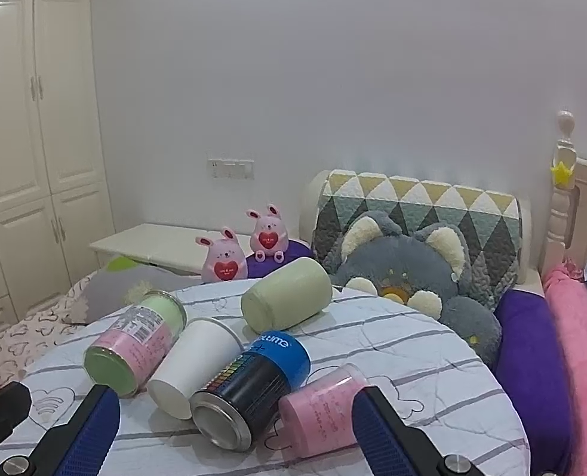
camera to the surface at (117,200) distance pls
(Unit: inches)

78.3

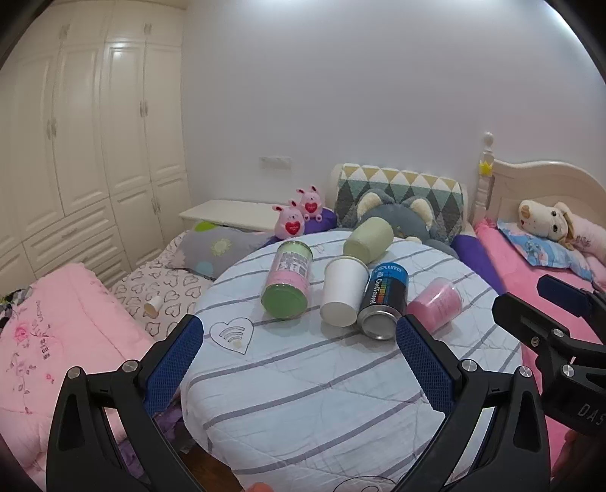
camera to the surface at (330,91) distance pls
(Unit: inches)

43.8

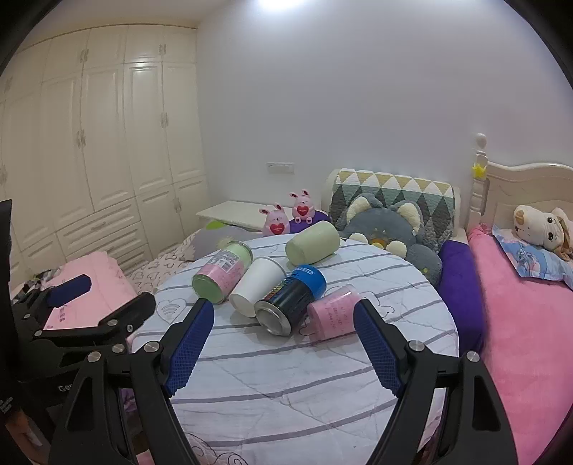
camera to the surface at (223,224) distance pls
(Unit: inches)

58.8

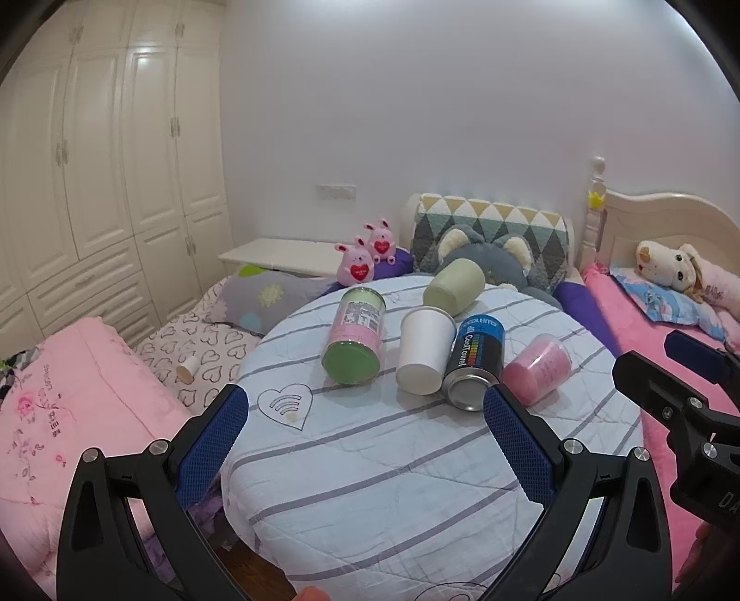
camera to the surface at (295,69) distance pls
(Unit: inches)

46.4

